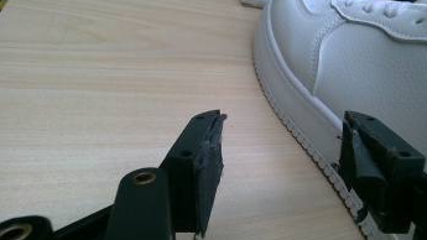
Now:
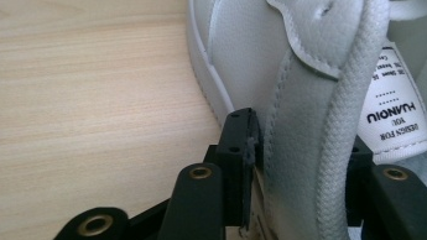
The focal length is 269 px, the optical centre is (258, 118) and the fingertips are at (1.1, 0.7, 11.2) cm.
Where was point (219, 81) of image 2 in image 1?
[326, 108]
